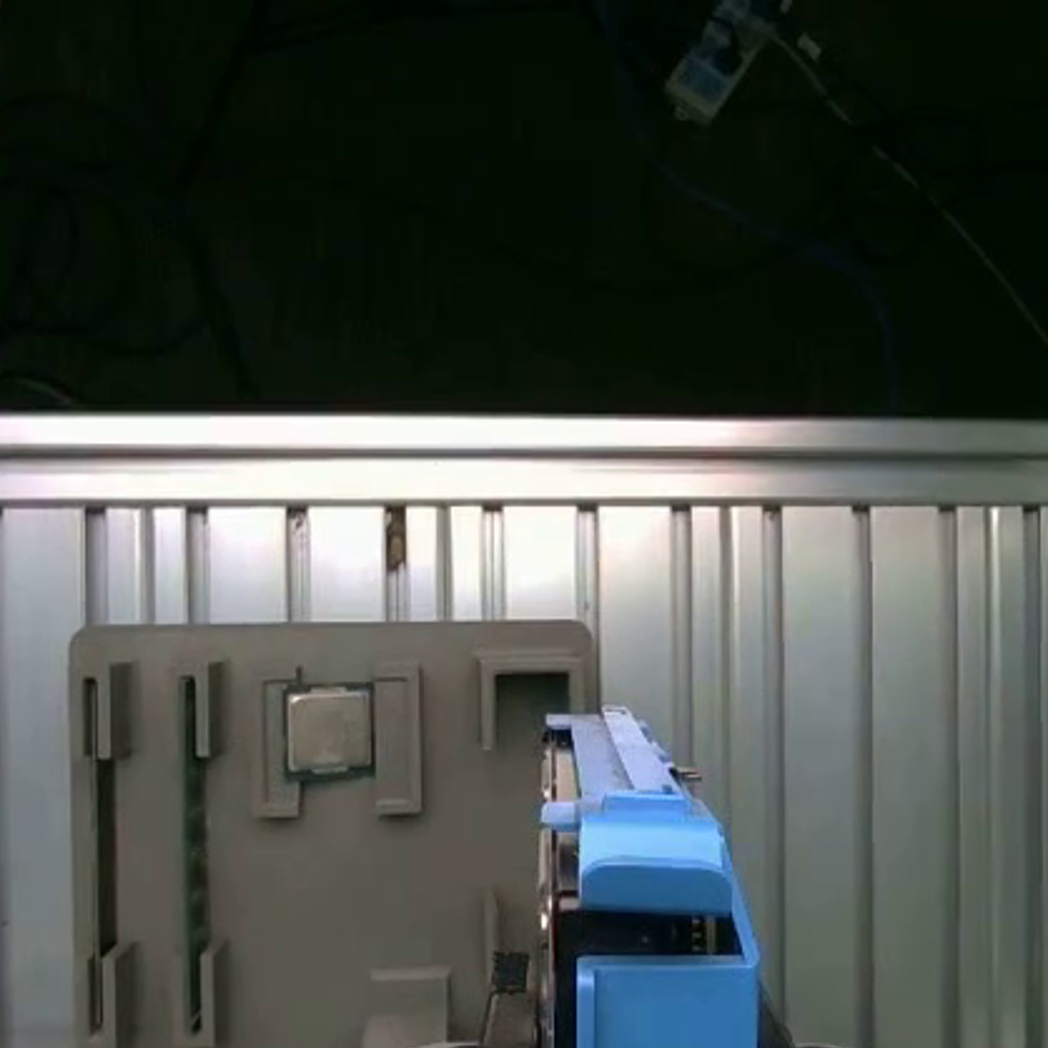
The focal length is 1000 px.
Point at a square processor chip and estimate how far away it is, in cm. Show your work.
Position in the image: (327, 733)
Opposite edges: (329, 688), (329, 775)
Span in pixels = 775 - 688 = 87 px
Real span: about 3.5 cm
Distance from the camera = focal length * real span / span in pixels = 1000 * 3.5 / 87 = 40.2 cm
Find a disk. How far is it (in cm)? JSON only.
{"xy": [648, 1006], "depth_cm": 10.8}
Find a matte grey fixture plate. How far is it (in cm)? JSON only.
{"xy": [309, 856], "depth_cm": 39.8}
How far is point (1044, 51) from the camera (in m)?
1.332
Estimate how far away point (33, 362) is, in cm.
119.7
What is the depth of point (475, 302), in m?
1.251
